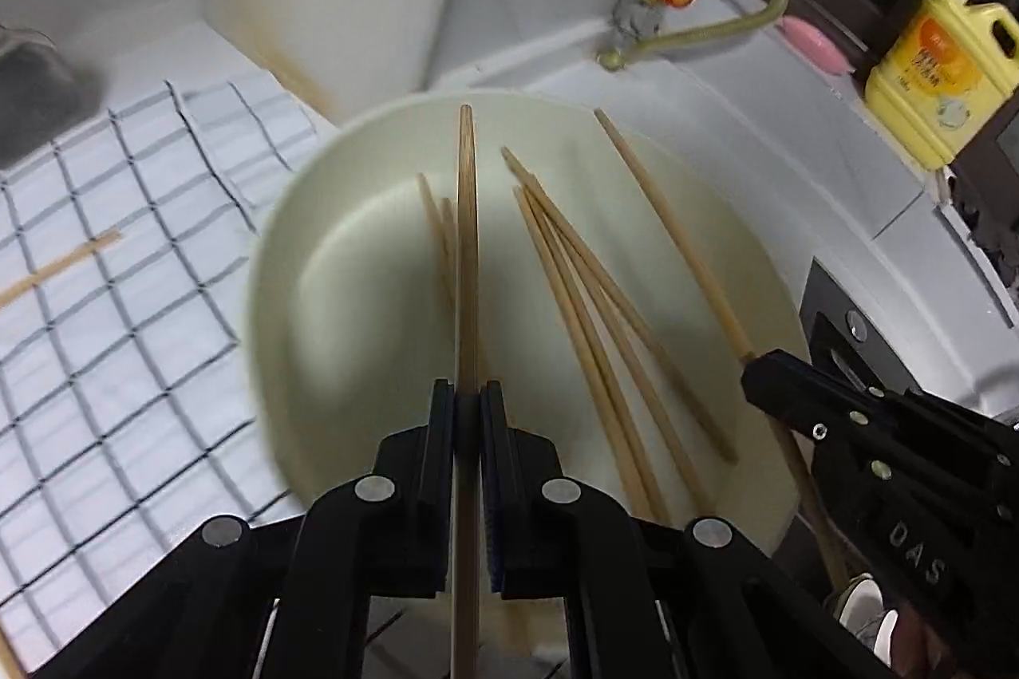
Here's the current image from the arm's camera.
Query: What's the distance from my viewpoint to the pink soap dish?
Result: Approx. 38.4 cm
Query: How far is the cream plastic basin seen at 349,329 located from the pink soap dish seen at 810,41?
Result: Approx. 52.8 cm
